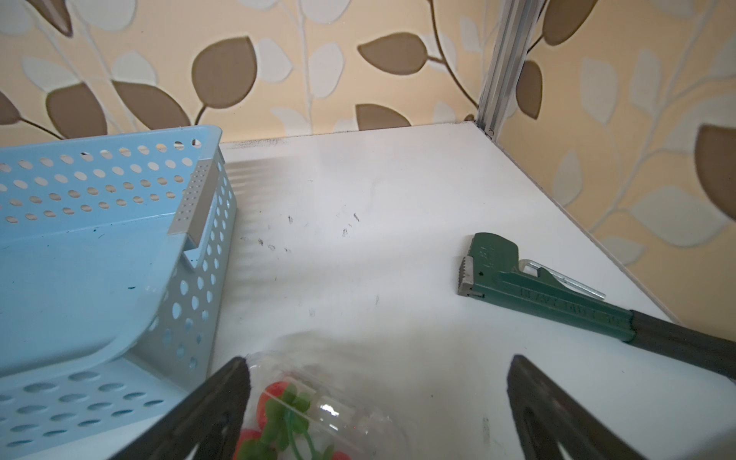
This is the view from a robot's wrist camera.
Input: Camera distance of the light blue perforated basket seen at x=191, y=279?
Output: Maybe 16.4 cm.
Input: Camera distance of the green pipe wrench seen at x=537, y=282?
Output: Maybe 20.6 cm.
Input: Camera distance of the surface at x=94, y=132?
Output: Maybe 38.2 cm.
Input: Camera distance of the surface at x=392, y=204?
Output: Maybe 30.4 cm.
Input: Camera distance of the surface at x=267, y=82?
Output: Maybe 40.6 cm.
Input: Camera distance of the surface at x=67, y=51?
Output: Maybe 32.8 cm.
